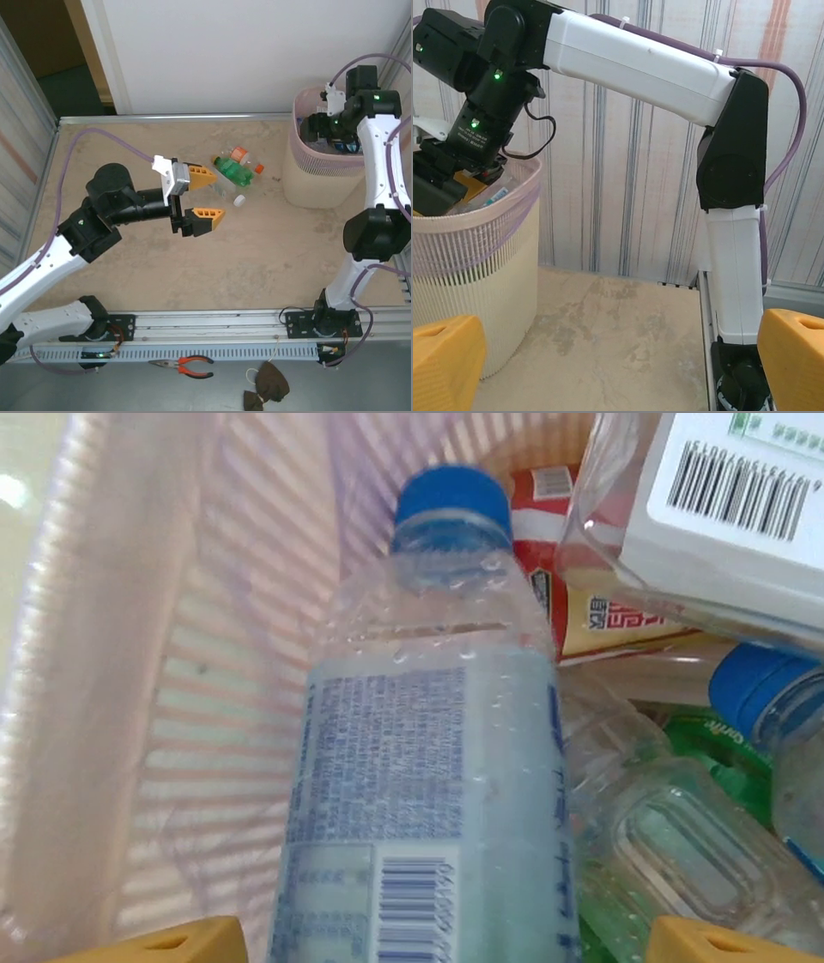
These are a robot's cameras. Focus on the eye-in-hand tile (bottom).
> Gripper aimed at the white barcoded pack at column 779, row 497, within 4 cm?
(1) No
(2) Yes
1
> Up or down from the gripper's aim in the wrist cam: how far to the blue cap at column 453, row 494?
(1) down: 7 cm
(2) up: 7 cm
2
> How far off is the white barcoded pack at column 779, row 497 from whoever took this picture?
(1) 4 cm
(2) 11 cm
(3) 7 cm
2
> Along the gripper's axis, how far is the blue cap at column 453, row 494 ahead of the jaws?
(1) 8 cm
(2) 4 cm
1
